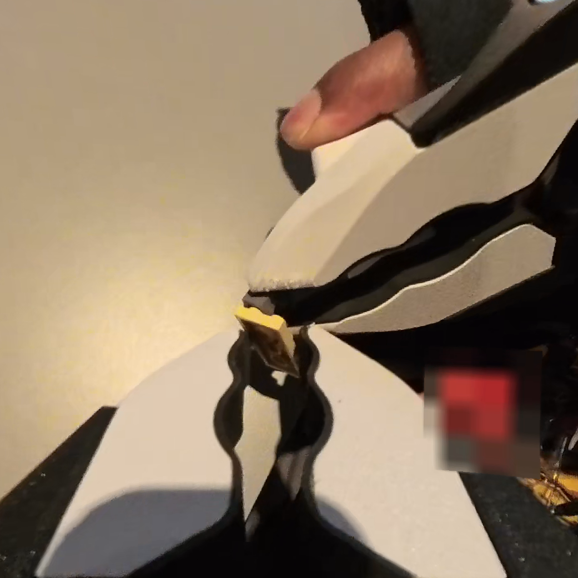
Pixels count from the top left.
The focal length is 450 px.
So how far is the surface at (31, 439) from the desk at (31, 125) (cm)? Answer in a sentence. The estimated distance from the desk at (31, 125) to the surface at (31, 439) is 12.3 cm.
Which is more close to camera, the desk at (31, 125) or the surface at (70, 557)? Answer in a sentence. Between the desk at (31, 125) and the surface at (70, 557), the lens is nearest to the surface at (70, 557).
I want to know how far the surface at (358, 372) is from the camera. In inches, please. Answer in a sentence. The surface at (358, 372) is at a depth of 4.1 in.
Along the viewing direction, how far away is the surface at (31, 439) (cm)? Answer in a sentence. The surface at (31, 439) is at a depth of 14.7 cm.
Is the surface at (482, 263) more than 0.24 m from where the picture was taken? nope
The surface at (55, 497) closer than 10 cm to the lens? yep
